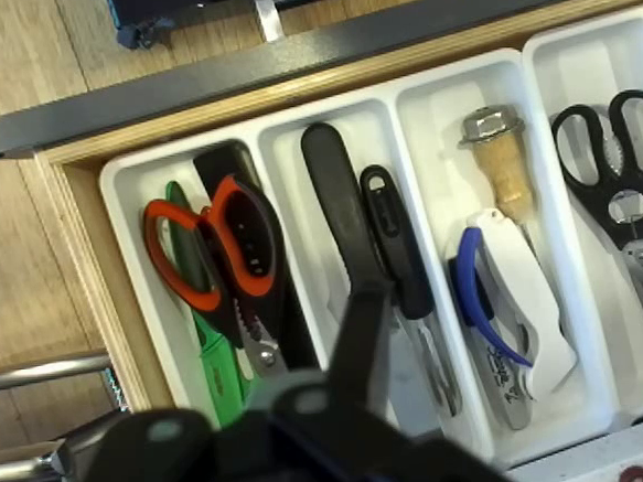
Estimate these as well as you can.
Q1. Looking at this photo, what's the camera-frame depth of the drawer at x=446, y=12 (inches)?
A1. The z-distance from the camera to the drawer at x=446, y=12 is 17.9 in.

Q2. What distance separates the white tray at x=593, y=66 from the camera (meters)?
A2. The distance between the lens and the white tray at x=593, y=66 is 0.549 m.

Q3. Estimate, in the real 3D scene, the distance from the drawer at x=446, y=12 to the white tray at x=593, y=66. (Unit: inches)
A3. The vector from the drawer at x=446, y=12 to the white tray at x=593, y=66 has a length of 6.0 in.

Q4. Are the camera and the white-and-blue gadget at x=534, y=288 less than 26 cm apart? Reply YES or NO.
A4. NO

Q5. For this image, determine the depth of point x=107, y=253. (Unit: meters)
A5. From the viewpoint of this photo, point x=107, y=253 is 0.533 m away.

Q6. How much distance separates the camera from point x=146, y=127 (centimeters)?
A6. Point x=146, y=127 appears at a camera distance of 49.4 cm.

